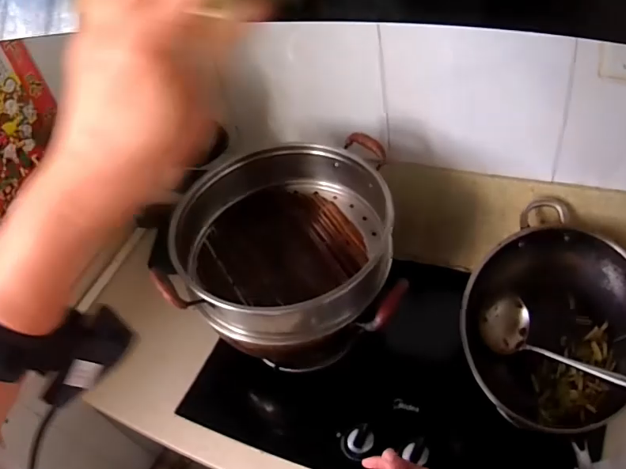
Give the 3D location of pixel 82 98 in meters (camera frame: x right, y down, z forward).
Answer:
(-0.097, -0.058, 0.185)

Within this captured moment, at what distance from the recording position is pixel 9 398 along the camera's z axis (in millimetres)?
242

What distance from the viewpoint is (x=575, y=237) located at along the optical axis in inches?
29.31

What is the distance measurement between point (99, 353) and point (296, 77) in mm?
658

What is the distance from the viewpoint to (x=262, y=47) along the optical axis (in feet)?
2.570

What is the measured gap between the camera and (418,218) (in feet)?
2.982

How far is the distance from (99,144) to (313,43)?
63.9 centimetres

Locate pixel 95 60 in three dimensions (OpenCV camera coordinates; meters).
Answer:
(-0.088, -0.072, 0.177)

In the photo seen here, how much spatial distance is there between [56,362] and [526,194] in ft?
2.489

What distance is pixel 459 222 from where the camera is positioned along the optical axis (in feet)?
2.828

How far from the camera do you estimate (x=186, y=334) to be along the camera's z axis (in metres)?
0.855

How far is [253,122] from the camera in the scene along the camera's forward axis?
88.5 cm

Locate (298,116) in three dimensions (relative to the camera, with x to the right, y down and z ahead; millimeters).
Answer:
(-23, -208, 853)

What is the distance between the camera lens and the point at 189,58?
0.799 m

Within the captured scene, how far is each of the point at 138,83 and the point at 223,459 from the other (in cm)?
70.9

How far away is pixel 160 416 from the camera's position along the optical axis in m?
0.772

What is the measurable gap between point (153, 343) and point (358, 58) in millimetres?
611
